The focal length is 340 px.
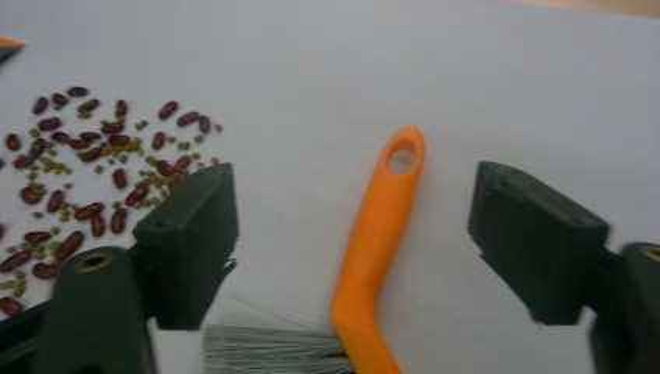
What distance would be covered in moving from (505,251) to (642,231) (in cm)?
13.1

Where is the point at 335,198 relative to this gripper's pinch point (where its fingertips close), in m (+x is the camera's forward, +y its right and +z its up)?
(0.078, -0.005, 0.000)

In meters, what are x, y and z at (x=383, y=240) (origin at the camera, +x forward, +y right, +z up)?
(0.159, 0.025, -0.025)

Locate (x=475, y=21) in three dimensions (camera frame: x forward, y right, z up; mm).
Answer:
(261, 114, 129)

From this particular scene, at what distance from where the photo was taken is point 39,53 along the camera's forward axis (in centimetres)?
30.5

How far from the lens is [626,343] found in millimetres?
61

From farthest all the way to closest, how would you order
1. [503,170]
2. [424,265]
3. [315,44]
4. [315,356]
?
[315,44]
[424,265]
[315,356]
[503,170]

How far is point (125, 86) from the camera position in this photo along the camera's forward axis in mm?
267

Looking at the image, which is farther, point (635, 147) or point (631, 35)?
point (631, 35)

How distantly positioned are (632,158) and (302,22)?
0.247 metres

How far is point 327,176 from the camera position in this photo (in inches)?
7.85

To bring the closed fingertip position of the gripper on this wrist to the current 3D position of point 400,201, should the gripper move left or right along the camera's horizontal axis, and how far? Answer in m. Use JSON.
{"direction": "right", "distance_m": 0.027}

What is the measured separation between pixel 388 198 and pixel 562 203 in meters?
0.097

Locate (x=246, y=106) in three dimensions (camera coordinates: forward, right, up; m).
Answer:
(0.238, -0.058, 0.056)

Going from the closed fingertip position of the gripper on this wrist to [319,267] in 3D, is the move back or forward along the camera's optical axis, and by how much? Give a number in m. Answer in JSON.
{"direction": "forward", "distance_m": 0.059}

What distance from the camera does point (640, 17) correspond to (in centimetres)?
24.2

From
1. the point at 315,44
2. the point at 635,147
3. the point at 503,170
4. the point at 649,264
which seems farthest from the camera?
the point at 315,44

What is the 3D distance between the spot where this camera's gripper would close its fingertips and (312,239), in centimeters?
7.3

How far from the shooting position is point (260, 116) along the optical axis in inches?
9.13

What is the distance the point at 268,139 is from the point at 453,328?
150mm

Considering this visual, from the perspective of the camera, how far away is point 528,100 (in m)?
0.213

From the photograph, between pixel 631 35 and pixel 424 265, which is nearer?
pixel 424 265

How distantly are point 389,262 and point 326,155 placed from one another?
0.261 feet

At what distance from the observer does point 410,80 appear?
23.4 centimetres

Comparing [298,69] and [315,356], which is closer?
[315,356]

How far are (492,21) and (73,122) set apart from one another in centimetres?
32.7

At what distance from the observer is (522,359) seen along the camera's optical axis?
5.53 inches
